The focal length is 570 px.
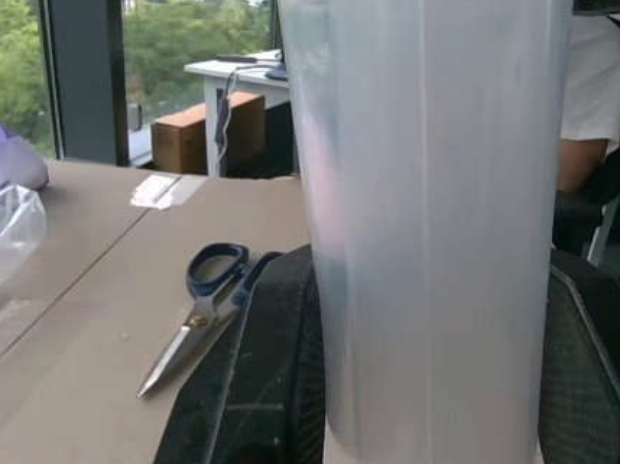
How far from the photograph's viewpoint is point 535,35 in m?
0.062

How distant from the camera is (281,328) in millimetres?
72

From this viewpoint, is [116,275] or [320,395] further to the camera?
[116,275]

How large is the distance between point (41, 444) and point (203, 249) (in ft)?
0.596

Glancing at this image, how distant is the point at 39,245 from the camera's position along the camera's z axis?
1.541 ft

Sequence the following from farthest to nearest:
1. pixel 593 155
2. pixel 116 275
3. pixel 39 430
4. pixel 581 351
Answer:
pixel 593 155
pixel 116 275
pixel 39 430
pixel 581 351

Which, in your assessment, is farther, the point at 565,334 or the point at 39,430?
the point at 39,430

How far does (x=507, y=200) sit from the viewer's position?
0.065 meters

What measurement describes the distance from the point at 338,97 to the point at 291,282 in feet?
0.088

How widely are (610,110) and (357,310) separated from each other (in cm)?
93.4

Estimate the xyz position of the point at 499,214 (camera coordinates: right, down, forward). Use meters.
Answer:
(0.022, -0.002, 0.066)

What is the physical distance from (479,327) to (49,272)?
16.48 inches

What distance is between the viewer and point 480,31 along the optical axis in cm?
6.0

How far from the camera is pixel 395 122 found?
0.210 ft

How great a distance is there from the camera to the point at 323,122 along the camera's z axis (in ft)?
0.229

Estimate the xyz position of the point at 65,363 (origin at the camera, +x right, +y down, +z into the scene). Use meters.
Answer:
(-0.137, 0.075, 0.338)

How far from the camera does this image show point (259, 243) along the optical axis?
489 millimetres

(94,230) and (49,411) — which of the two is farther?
(94,230)

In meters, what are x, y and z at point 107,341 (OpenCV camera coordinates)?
(-0.120, 0.066, 0.357)

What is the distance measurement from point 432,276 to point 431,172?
0.013 m

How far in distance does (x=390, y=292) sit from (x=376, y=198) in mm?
12

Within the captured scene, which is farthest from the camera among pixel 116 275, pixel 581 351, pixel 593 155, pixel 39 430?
pixel 593 155

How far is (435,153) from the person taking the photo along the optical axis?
0.064 meters
